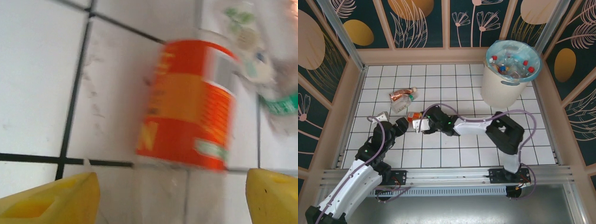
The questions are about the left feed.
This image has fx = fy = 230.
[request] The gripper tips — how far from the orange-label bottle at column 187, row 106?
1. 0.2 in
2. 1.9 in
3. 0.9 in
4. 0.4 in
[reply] 2
